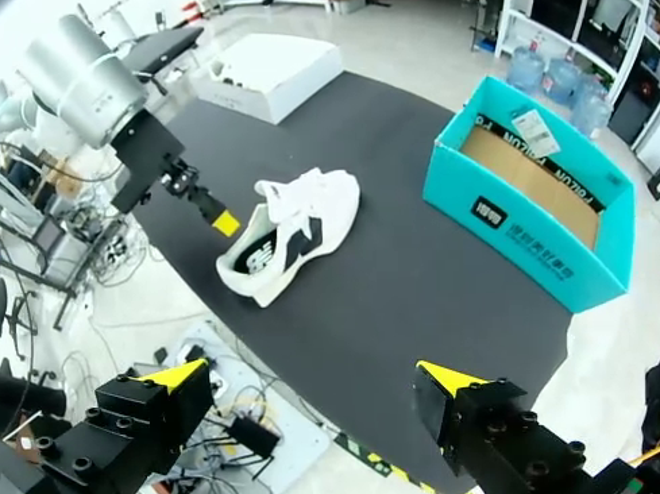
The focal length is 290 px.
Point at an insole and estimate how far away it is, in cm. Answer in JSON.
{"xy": [259, 254], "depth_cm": 47.6}
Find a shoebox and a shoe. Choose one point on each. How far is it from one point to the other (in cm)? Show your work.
Shoebox: pixel (514, 173), depth ≈ 49.0 cm
Shoe: pixel (304, 220), depth ≈ 44.3 cm
Difference across the image ≈ 47.4 cm
Depth difference = 49.0 − 44.3 = 4.7 cm
Total distance = √(difference across the image² + depth difference²) = √(47.4² + 4.7²) = 47.6 cm
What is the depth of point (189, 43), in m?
1.207
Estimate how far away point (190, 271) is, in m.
0.547
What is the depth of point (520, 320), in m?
0.400
